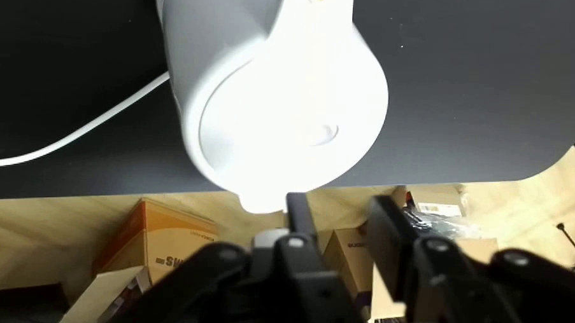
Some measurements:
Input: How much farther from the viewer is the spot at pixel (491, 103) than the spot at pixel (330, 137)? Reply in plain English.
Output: The spot at pixel (491, 103) is 29.7 cm farther back.
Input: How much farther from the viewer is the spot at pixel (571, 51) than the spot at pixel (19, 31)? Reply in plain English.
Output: The spot at pixel (571, 51) is 16.9 cm farther back.
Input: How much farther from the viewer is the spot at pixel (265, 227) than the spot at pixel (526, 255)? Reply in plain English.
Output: The spot at pixel (265, 227) is 171.5 cm farther back.
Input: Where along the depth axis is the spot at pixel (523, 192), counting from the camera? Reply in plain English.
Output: That's 213.1 cm.
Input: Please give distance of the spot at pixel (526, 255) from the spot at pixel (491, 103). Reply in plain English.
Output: ~48.4 cm
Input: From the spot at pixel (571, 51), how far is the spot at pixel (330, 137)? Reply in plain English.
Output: Straight line: 40.5 cm.
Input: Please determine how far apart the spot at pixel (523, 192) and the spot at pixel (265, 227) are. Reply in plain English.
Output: Looks like 116.8 cm.
